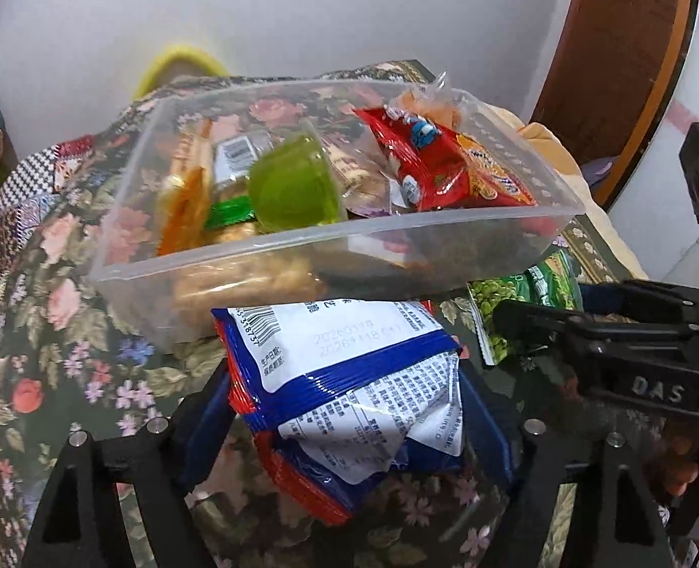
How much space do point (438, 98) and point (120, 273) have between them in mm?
207

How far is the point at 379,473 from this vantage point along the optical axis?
3.34 inches

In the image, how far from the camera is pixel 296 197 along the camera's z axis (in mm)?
129

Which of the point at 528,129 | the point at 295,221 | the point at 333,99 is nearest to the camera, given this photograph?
the point at 295,221

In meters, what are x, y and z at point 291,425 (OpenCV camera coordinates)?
(-0.017, 0.041, 0.082)

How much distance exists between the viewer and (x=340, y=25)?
974 mm

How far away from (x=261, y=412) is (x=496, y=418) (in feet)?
0.23

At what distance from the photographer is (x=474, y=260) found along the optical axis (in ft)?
0.51

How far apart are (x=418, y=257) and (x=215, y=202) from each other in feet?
0.34

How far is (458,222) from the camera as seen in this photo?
119 millimetres

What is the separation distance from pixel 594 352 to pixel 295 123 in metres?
0.24

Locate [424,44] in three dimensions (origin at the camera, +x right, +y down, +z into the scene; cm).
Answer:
(37.4, -118.3, 115.5)

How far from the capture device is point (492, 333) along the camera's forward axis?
6.18 inches

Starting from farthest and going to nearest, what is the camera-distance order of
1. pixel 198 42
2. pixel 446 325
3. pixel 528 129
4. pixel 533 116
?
1. pixel 533 116
2. pixel 198 42
3. pixel 528 129
4. pixel 446 325

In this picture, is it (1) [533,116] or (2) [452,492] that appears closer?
(2) [452,492]

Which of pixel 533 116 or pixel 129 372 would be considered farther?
pixel 533 116

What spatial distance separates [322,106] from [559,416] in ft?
0.85

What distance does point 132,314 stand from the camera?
0.361 ft

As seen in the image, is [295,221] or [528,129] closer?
[295,221]

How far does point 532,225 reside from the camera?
138 millimetres

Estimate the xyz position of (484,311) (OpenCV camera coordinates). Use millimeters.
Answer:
(76, 16, 163)

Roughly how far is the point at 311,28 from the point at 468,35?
2.798 feet

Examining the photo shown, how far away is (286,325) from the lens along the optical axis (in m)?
0.10
